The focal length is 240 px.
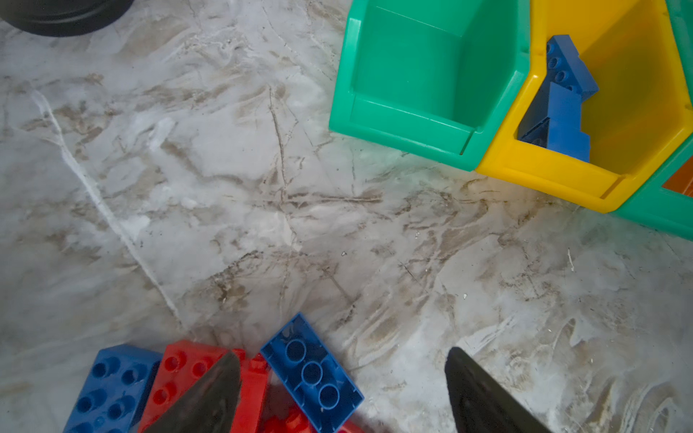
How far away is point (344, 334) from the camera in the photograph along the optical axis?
6.99 inches

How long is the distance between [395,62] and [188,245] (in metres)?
0.245

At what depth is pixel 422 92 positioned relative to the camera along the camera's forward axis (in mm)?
240

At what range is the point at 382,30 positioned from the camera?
0.252m

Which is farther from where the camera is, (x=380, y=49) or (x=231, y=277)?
(x=380, y=49)

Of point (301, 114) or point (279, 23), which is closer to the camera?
point (301, 114)

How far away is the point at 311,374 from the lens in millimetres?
152

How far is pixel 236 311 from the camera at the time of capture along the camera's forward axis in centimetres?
17.2

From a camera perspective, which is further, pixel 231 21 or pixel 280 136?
pixel 231 21

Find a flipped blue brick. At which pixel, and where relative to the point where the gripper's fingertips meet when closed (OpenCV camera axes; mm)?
(313, 375), offset (-18, 37, 56)

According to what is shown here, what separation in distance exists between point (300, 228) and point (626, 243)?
1.008 feet

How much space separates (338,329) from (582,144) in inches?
9.70

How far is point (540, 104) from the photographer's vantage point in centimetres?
21.9

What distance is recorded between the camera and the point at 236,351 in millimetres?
157

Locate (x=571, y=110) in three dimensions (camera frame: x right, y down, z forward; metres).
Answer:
(0.200, -0.094, 0.211)

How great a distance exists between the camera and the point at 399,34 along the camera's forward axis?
0.255 metres

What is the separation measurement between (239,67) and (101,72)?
109 mm

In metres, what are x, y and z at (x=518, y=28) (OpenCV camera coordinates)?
(0.119, -0.125, 0.164)
